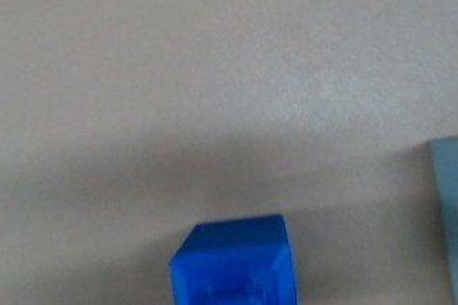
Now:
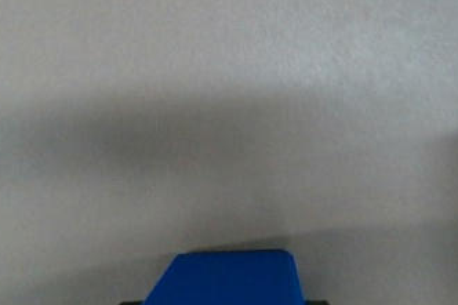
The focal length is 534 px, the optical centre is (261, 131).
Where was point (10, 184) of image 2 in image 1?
[64, 204]
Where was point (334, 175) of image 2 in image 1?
[311, 187]
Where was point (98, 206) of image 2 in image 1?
[132, 218]
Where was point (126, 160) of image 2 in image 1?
[152, 182]
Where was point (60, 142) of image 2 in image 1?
[101, 171]
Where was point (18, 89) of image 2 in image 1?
[69, 131]
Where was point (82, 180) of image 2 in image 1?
[119, 199]
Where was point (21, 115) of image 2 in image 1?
[71, 151]
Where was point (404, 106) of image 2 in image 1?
[362, 132]
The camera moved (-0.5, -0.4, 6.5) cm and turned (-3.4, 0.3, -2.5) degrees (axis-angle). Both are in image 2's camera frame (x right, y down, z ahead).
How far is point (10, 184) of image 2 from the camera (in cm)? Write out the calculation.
Same point in image 1: (64, 204)
Lens distortion: small
Corrected for the turn = (64, 204) rotated by (3.4, -0.3, 2.5) degrees = (60, 163)
Parallax in x = 60 - 10 = 50 px
Pixels from centre = 60 - 261 = -201 px
Depth = (focal length * move right - pixels from centre * move ahead) / parallax = (534 * (-0.5) - (-201) * 6.5) / 50 = (-267 - (-1306.5)) / 50 = 1039.5 / 50 = 20.8 cm
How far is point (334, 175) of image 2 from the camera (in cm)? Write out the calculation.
Same point in image 1: (311, 187)
Lens distortion: small
Corrected for the turn = (311, 187) rotated by (3.4, -0.3, 2.5) degrees = (306, 157)
Parallax in x = 306 - 334 = -28 px
Pixels from centre = 306 - 261 = 45 px
Depth = (focal length * move right - pixels from centre * move ahead) / parallax = (534 * (-0.5) - 45 * 6.5) / (-28) = (-267 - 292.5) / (-28) = -559.5 / (-28) = 20.0 cm
